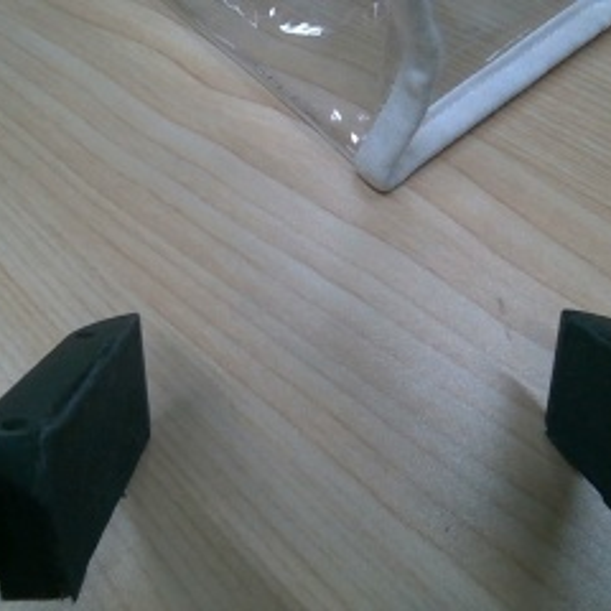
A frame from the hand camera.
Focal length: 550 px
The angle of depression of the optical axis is 61°.
